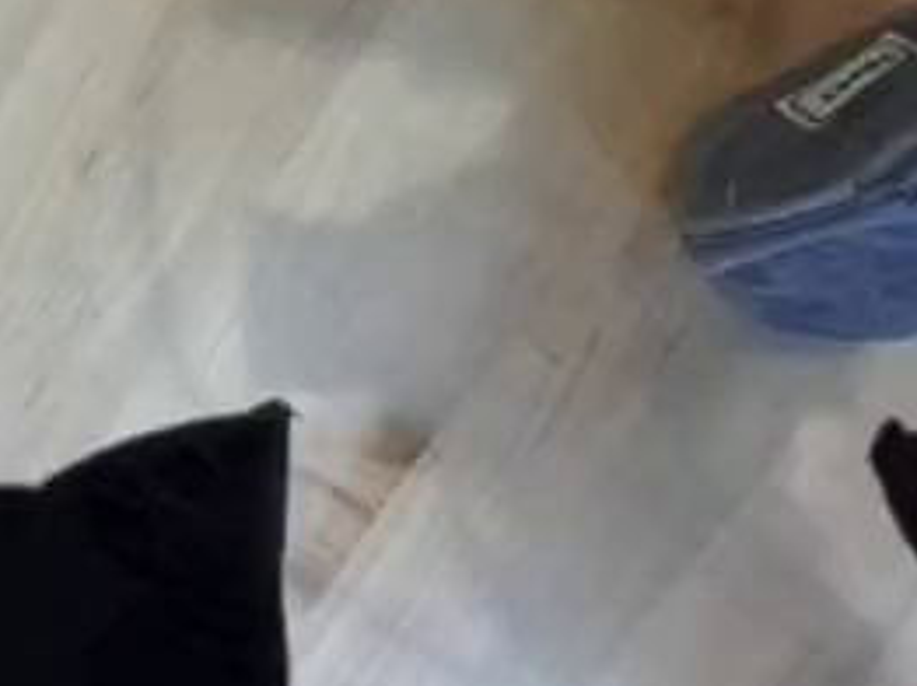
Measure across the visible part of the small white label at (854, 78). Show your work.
Physical span ≈ 3.8 cm
Edge pixels: (793, 119), (913, 40)
Span in pixels = √((913 − 793)² + (119 − 40)²) = 144 px
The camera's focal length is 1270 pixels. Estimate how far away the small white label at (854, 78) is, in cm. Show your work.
Distance from the camera = focal length × physical span ÷ span in pixels = 1270 × 3.8 ÷ 144 = 33.5 cm
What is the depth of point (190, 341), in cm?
43.4
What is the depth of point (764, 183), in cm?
34.5
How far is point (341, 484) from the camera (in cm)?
43.3
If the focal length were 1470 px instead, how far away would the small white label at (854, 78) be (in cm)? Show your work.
Distance from the camera = focal length × physical span ÷ span in pixels = 1470 × 3.8 ÷ 144 = 38.8 cm
